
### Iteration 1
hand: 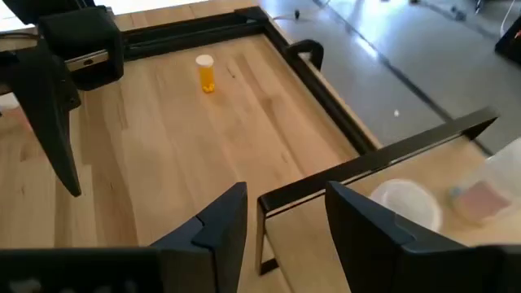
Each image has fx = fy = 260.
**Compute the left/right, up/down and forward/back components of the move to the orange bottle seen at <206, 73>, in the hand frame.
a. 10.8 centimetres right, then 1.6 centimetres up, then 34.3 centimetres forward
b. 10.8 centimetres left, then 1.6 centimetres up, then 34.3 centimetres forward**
b.


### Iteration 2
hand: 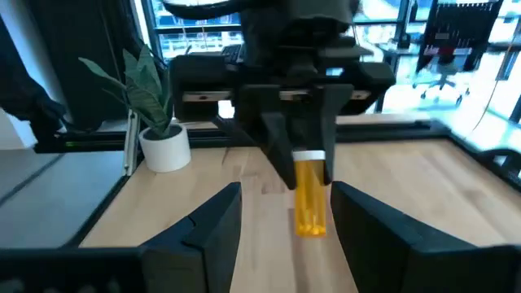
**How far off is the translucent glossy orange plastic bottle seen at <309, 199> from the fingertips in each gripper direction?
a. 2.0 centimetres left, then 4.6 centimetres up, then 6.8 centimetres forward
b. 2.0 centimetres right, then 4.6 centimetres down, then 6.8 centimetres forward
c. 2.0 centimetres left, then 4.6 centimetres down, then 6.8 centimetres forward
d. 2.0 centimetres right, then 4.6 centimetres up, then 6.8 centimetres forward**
b.

